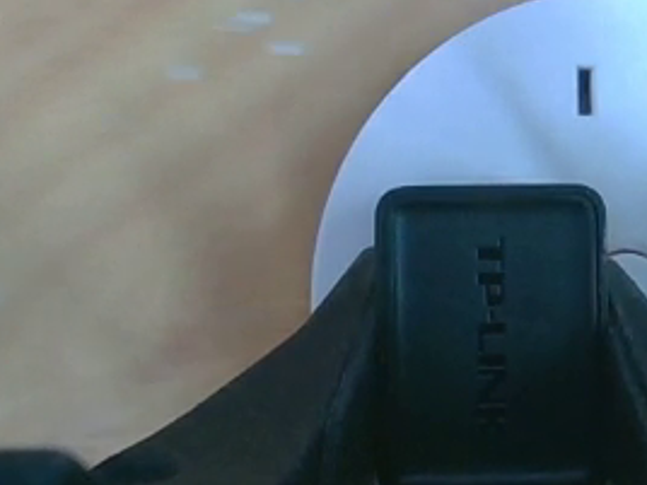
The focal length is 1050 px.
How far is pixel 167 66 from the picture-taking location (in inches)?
7.42

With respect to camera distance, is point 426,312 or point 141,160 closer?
point 426,312

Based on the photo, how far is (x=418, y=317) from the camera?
0.12 meters

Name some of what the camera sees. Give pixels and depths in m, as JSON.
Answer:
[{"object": "round white socket", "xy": [445, 133], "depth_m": 0.164}, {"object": "black plug", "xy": [488, 331], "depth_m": 0.114}]

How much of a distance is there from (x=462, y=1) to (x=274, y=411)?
0.386 ft

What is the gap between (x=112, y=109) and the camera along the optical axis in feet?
0.62

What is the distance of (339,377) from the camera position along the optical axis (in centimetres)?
10.0

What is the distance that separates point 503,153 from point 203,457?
9.4cm

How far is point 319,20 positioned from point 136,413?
0.08 meters

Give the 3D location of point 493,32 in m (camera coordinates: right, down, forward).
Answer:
(0.027, -0.033, 0.163)

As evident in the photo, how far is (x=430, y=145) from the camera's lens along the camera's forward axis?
0.16m

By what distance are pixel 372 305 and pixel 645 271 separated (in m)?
0.06

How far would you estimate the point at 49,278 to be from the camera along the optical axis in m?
0.19

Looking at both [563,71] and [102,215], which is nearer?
[563,71]

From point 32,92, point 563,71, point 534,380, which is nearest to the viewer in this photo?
point 534,380

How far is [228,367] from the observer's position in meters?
0.19

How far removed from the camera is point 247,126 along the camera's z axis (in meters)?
0.19

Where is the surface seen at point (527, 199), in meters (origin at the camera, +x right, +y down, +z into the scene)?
(0.023, -0.005, 0.114)
